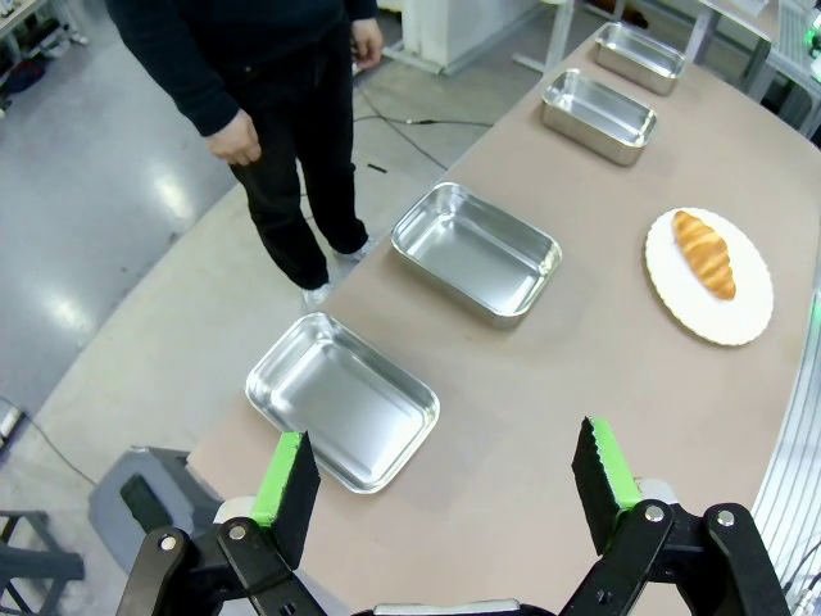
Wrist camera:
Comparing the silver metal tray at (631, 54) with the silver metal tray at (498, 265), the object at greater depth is the silver metal tray at (631, 54).
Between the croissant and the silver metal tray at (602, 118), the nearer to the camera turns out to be the croissant.
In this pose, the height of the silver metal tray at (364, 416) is five centimetres.
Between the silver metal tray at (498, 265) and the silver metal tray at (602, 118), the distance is thirty-seven centimetres.
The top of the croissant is four centimetres above the table.
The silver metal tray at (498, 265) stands five centimetres high.
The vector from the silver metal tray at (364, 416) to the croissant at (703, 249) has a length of fifty centimetres.
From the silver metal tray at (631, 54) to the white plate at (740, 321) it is sixty-two centimetres.
